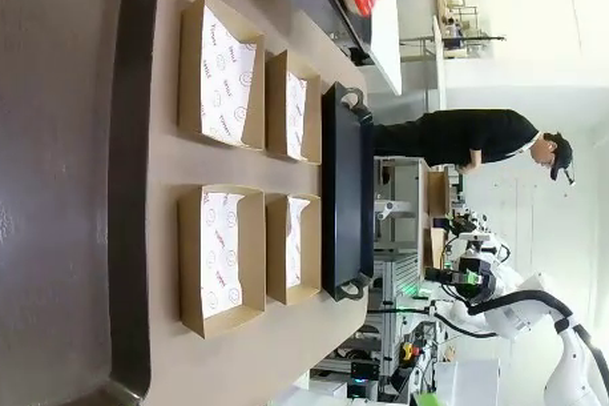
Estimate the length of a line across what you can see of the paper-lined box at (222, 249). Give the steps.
Real span ≈ 15.4 cm
Endpoints: (222, 185), (222, 332)
Span in the image = 332 - 185 = 147 px
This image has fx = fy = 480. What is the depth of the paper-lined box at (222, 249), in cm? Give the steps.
Depth = focal length × real span / span in the image = 480 × 15.4 / 147 = 50.3 cm
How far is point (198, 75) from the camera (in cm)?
42.7
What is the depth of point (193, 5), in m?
0.426
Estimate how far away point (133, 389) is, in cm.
36.6
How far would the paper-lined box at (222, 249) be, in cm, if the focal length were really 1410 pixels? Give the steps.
Depth = focal length × real span / span in the image = 1410 × 15.4 / 147 = 147.7 cm
